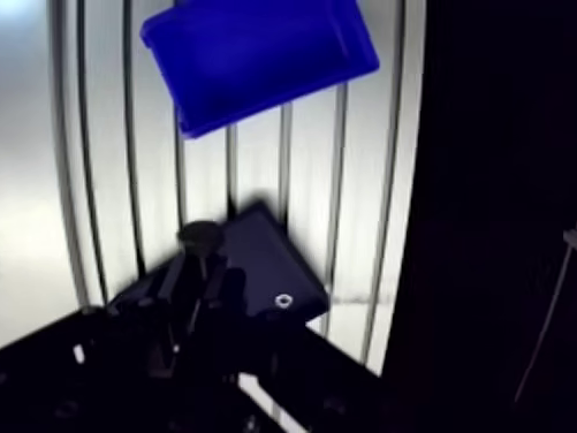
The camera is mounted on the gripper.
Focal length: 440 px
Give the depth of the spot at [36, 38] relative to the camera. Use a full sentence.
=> From where the picture was taken, the spot at [36, 38] is about 35.5 cm away.
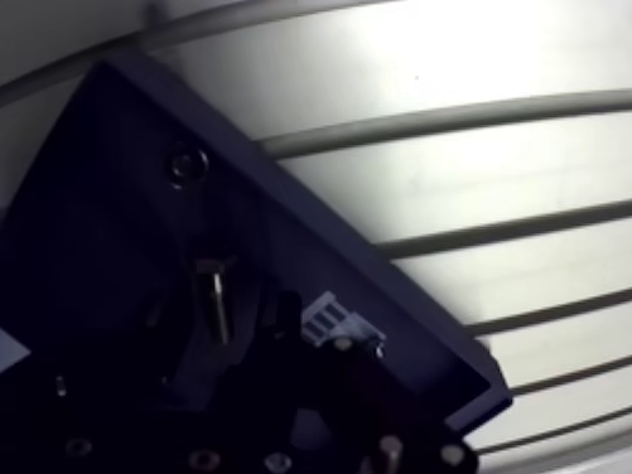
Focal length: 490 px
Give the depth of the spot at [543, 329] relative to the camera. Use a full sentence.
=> From where the picture was taken, the spot at [543, 329] is about 21.3 cm away.
